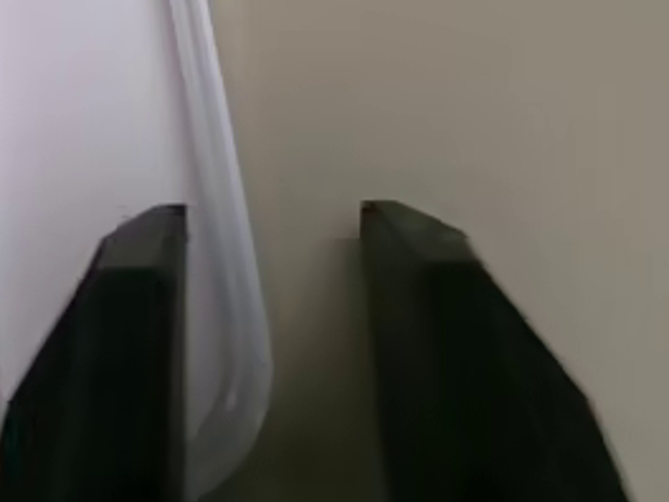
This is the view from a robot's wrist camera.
closer: the surface at (54,44) or the surface at (454,290) - The surface at (454,290)
the surface at (21,315) z distance from camera - 14 cm
the surface at (611,107) z distance from camera - 14 cm
